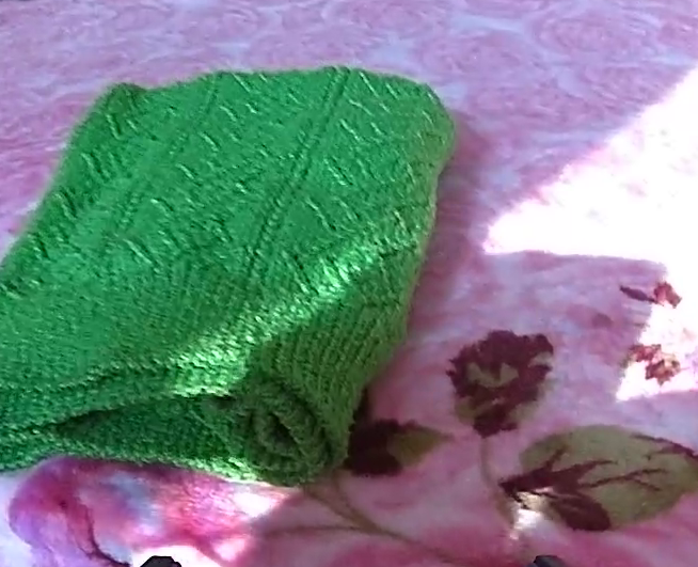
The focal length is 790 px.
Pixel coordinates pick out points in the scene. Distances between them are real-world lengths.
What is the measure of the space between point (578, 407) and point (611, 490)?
41 millimetres

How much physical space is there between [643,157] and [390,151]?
186mm

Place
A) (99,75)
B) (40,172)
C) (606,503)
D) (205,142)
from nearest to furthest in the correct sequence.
1. (606,503)
2. (205,142)
3. (40,172)
4. (99,75)

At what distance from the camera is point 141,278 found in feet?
0.993

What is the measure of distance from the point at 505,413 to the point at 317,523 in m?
0.085

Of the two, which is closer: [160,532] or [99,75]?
[160,532]

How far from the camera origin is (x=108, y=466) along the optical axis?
278 millimetres

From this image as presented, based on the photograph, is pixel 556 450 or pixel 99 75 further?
pixel 99 75

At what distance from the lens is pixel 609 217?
0.412 meters

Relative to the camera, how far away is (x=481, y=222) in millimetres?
411

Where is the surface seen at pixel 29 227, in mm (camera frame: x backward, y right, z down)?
(-355, -150, -29)

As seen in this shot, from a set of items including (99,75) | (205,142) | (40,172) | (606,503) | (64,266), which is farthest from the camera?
(99,75)

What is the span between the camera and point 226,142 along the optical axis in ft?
1.268

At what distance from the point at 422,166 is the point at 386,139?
0.072ft

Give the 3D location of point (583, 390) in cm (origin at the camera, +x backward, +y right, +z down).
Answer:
(-30.4, 9.3, 4.1)

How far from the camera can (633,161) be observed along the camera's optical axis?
0.470 m

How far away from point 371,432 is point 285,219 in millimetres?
95

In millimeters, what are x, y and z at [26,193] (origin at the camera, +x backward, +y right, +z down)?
(-464, -199, -59)

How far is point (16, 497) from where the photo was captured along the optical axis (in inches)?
10.76

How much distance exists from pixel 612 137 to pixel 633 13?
303 mm

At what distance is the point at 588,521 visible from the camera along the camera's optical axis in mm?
255

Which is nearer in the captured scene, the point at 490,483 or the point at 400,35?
the point at 490,483

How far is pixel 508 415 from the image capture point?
0.969 ft
